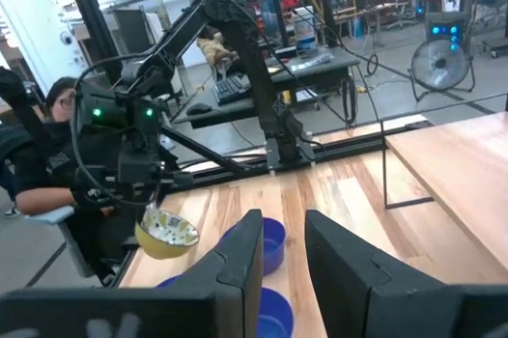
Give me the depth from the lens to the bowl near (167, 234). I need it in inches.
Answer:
22in.
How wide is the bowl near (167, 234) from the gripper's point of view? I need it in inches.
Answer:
4in.
